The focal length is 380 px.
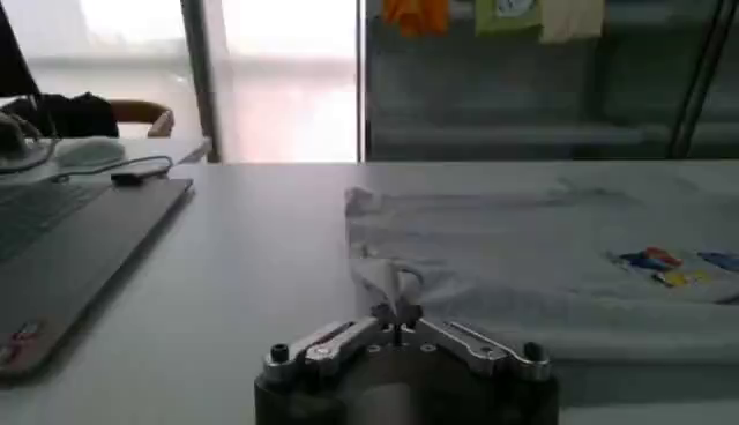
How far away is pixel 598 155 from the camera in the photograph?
1503 mm

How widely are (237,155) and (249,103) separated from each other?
0.26m

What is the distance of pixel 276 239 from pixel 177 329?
0.486ft

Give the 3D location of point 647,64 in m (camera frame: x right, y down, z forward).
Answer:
(0.906, -0.502, 1.237)

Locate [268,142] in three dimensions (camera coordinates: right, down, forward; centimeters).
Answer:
(-47.8, -34.8, 177.9)

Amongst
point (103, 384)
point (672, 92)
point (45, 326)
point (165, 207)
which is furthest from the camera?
point (672, 92)

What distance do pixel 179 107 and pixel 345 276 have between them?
5.629 ft

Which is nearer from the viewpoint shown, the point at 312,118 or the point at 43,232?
the point at 43,232

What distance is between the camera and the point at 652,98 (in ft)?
4.01

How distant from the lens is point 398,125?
1.27 m

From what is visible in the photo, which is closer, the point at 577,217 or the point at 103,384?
the point at 103,384

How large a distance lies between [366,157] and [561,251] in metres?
0.80

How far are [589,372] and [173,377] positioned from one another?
0.26 meters

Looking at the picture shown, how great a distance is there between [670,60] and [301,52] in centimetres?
131.3

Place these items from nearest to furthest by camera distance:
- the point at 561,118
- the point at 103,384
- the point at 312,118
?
the point at 103,384 < the point at 561,118 < the point at 312,118

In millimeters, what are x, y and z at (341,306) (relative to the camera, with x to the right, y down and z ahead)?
(-23, 71, 302)

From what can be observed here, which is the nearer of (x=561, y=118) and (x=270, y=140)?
(x=561, y=118)

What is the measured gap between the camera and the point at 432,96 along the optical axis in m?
1.51

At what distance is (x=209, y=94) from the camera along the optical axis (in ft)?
5.52

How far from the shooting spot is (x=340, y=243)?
15.68 inches

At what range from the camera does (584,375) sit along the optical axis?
0.24 metres

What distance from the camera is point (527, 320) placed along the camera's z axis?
0.27 meters

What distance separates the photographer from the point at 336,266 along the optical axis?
1.173 ft
